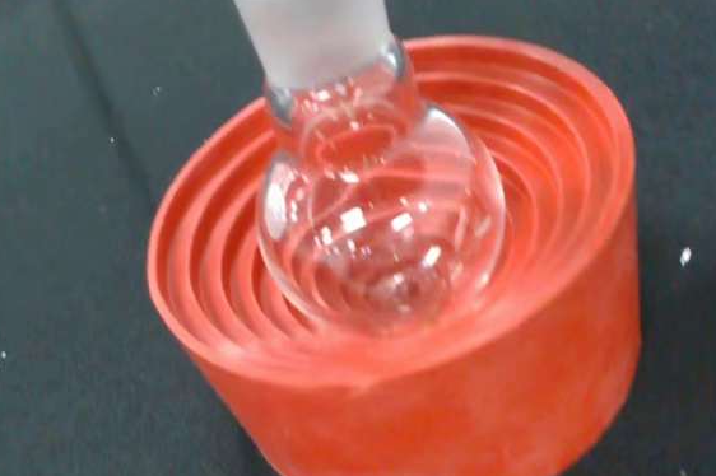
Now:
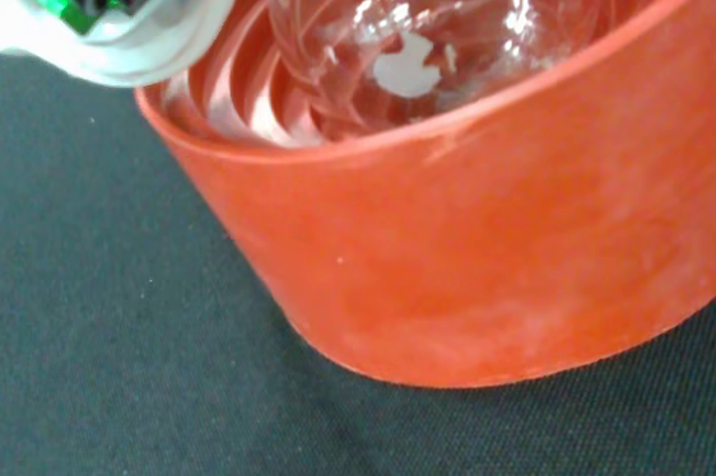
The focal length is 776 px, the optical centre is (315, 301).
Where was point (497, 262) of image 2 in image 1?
[398, 451]
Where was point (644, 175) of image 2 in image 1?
[501, 408]
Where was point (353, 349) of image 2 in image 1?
[295, 475]
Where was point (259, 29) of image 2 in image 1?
[245, 209]
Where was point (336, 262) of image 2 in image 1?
[284, 432]
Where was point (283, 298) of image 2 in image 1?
[245, 428]
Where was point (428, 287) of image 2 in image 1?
[349, 458]
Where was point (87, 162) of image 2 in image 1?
[91, 245]
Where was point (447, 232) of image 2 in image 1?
[363, 432]
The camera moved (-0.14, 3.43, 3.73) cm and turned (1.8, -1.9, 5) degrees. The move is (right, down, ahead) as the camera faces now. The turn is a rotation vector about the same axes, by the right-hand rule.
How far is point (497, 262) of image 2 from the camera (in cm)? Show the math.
Match in image 1: (398, 451)
Lens distortion: small
Without the rotation = (398, 451) rotated by (-1.8, 1.9, -5) degrees = (439, 468)
Shift in y = 468 - 262 = 206 px
Pixels from centre = 468 - 301 = 167 px
Depth = (focal length × move down - pixels from centre × move ahead) / shift = (776 × 3.43 - 167 × 3.73) / 206 = (2661.68 - 622.91) / 206 = 2038.77 / 206 = 9.9 cm
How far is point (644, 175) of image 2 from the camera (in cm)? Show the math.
Match in image 1: (501, 408)
Lens distortion: small
Without the rotation = (501, 408) rotated by (-1.8, 1.9, -5) degrees = (539, 416)
Shift in y = 416 - 175 = 241 px
Pixels from centre = 416 - 301 = 115 px
Depth = (focal length × move down - pixels from centre × move ahead) / shift = (776 × 3.43 - 115 × 3.73) / 241 = (2661.68 - 428.95) / 241 = 2232.73 / 241 = 9.3 cm
